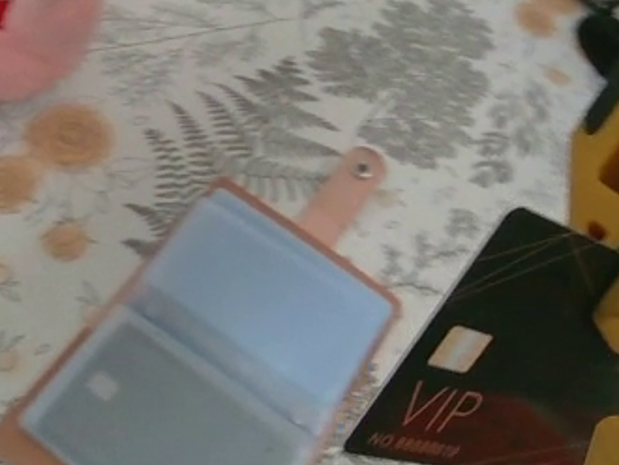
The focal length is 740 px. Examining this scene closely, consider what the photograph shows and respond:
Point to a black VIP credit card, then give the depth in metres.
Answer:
(518, 372), 0.147 metres

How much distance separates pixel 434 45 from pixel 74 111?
0.23 m

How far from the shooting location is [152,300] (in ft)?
0.99

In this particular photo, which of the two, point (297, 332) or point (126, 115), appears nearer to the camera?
point (297, 332)

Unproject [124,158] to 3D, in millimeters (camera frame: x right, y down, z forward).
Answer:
(-87, -35, 341)

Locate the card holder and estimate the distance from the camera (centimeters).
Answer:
(209,390), 29.0 centimeters

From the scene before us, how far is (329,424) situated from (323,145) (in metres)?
0.15

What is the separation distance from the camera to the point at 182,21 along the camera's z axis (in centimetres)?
40.0

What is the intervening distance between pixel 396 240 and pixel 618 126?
0.22m

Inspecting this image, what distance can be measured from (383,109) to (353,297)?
0.13 metres

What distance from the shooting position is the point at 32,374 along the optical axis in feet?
0.91

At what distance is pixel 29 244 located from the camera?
0.30 metres

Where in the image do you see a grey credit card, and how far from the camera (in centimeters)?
(162, 437), 27.5 centimeters

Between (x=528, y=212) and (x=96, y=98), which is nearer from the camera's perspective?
(x=528, y=212)

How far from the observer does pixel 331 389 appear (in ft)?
1.02

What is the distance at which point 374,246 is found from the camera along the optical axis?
366 millimetres

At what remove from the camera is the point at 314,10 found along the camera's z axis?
44.1 cm

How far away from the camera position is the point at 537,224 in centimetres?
12.8

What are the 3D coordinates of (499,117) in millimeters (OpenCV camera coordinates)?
(110, -68, 446)

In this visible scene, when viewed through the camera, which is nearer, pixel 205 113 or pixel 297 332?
pixel 297 332
